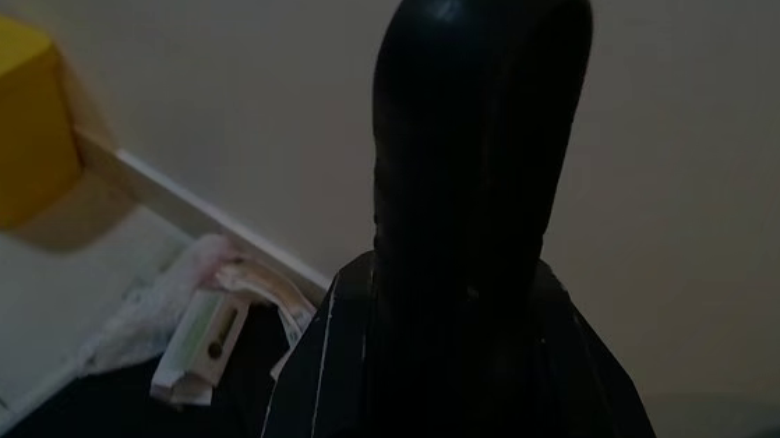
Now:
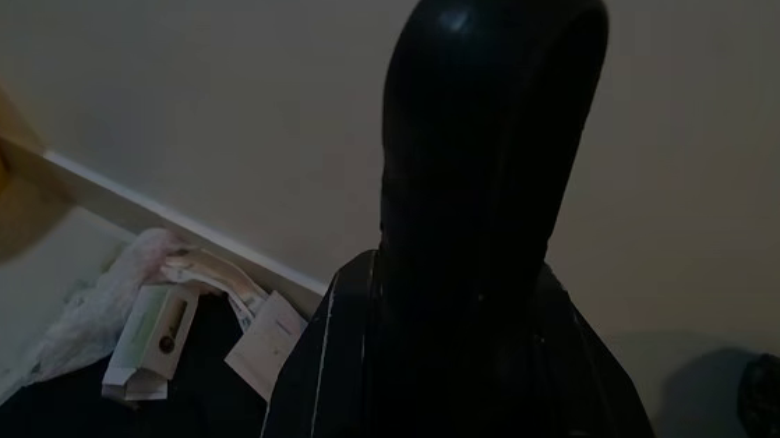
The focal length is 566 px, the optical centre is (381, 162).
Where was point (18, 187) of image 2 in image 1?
[89, 182]
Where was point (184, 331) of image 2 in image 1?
[233, 339]
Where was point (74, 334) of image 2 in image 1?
[129, 330]
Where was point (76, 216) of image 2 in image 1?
[140, 215]
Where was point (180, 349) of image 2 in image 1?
[227, 357]
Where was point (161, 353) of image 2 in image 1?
[209, 359]
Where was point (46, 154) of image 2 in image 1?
[119, 152]
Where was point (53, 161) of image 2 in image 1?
[124, 159]
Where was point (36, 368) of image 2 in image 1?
[92, 361]
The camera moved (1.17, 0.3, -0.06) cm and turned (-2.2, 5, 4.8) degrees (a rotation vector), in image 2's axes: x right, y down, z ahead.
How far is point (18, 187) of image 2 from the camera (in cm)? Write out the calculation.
In image 1: (89, 182)
Lens distortion: small
Corrected for the turn = (89, 182) rotated by (2.2, -5, -4.8) degrees = (26, 188)
Shift in x = 26 - 18 = 8 px, too small to triangulate
Depth by eye ≈ 75.2 cm
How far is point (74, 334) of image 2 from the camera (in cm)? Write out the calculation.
In image 1: (129, 330)
Lens distortion: small
Corrected for the turn = (129, 330) rotated by (2.2, -5, -4.8) degrees = (86, 336)
Shift in x = 86 - 74 = 12 px
Pixels from centre = 86 - 381 = -295 px
Depth = (focal length · move right - pixels from centre · move ahead) / shift = (566 · 1.17 - (-295) · (-0.06)) / 12 = (662.22 - 17.7) / 12 = 644.52 / 12 = 53.7 cm
